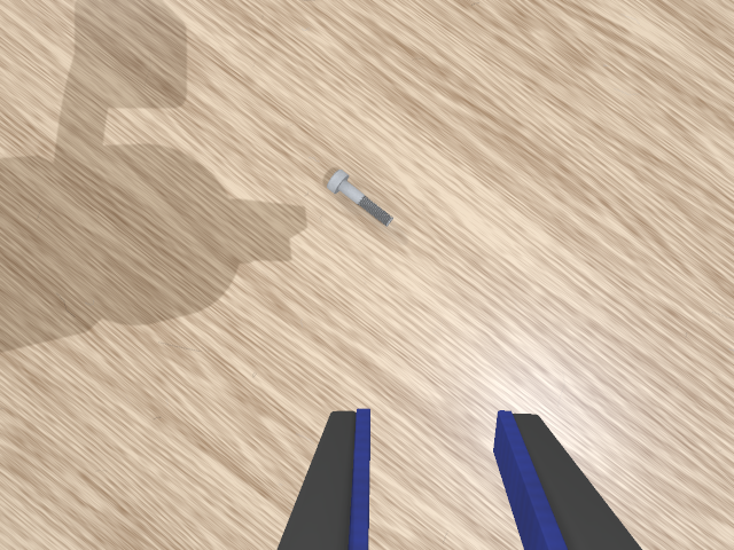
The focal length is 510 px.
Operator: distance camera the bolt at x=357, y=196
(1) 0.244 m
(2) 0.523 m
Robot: 1
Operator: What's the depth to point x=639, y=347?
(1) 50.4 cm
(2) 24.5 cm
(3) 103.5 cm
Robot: 2
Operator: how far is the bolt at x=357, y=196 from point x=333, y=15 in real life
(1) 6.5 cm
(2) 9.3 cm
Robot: 2
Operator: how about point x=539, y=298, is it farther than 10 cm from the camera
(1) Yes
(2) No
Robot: 1
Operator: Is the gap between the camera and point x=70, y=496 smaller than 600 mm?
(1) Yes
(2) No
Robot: 1
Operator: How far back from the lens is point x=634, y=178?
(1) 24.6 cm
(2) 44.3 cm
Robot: 1
